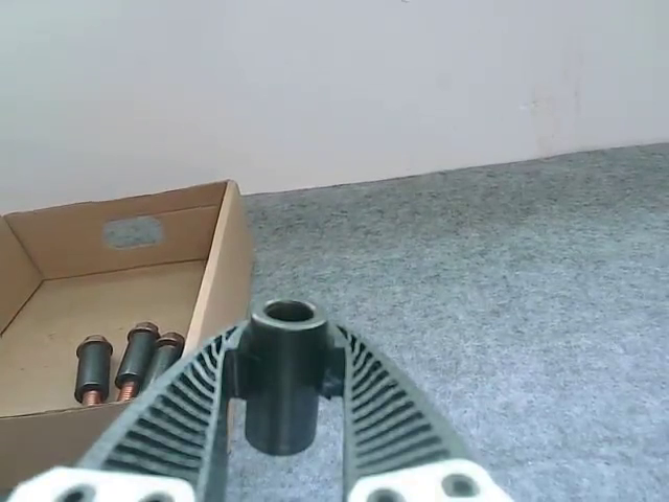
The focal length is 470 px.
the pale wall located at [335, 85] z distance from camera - 41.5cm
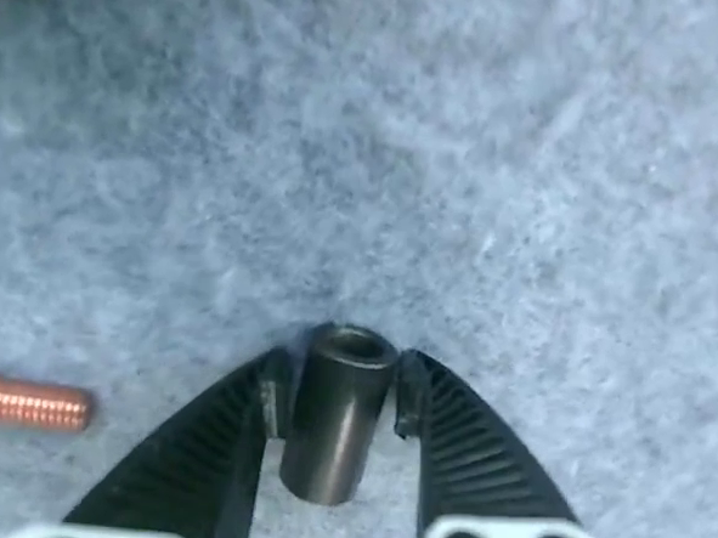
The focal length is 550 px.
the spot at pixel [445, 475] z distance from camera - 8.9cm
